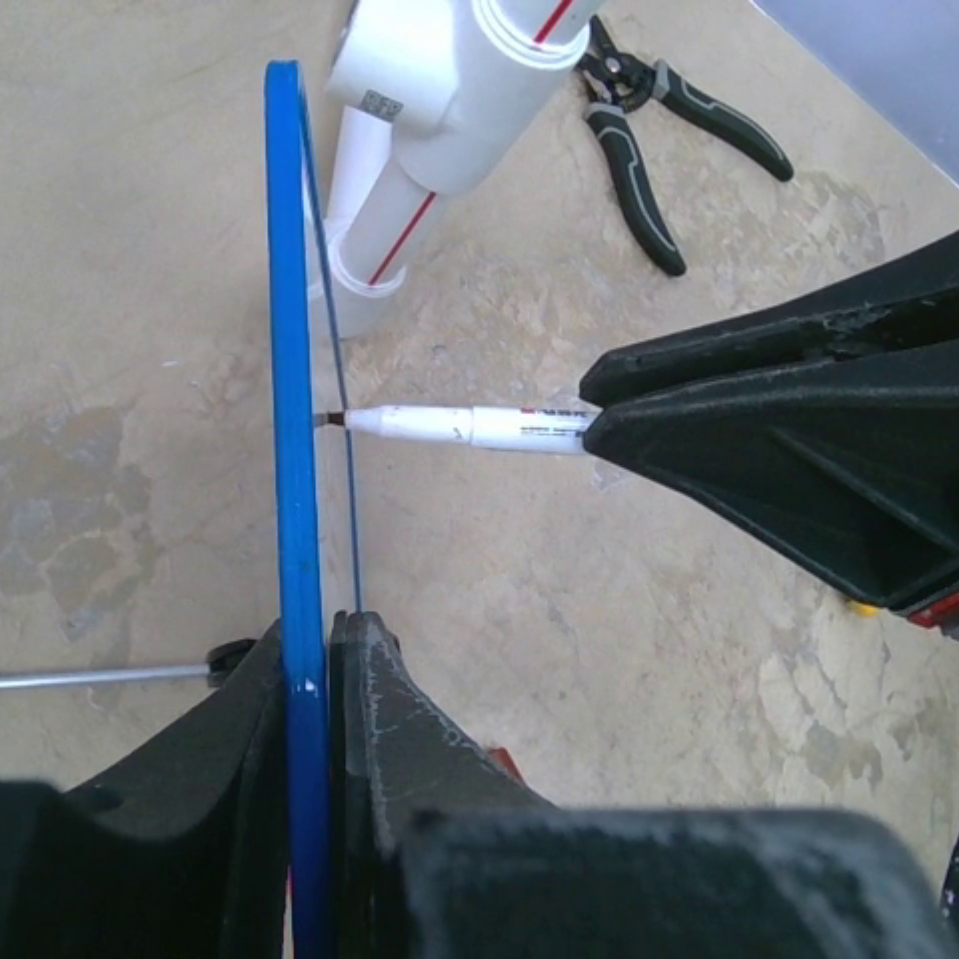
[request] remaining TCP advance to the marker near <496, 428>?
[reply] 5.6 centimeters.
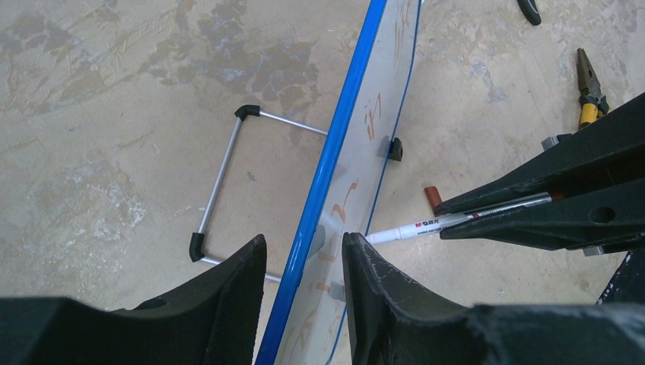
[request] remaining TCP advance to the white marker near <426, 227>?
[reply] 3.6 centimeters.
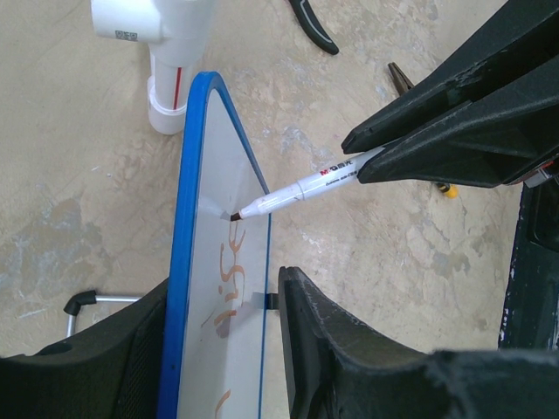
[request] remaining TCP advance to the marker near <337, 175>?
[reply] 4.0 centimeters.
